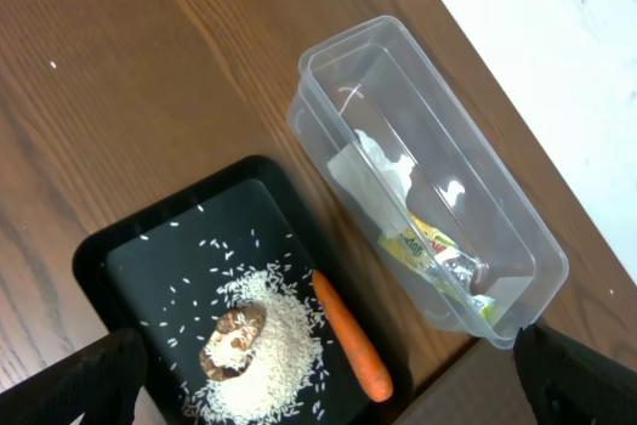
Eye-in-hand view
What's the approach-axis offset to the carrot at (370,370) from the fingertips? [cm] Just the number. 19.1
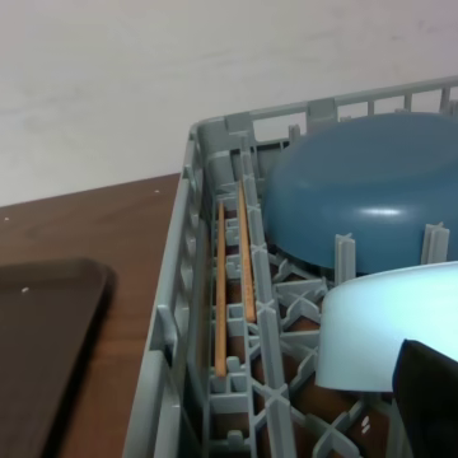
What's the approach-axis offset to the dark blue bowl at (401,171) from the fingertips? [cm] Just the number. 20.7
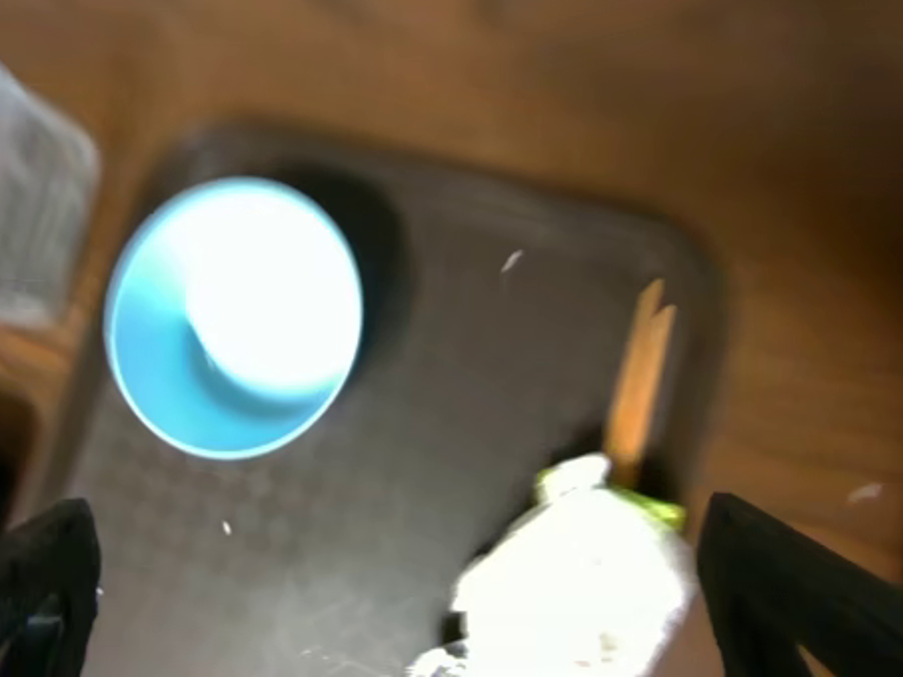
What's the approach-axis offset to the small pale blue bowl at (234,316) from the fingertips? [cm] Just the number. 22.9
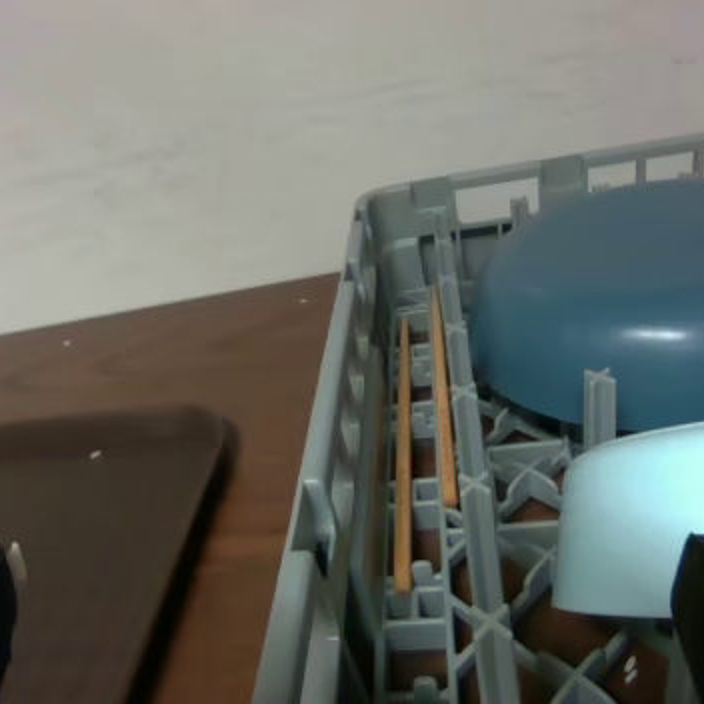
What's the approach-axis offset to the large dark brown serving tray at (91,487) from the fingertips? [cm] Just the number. 26.2
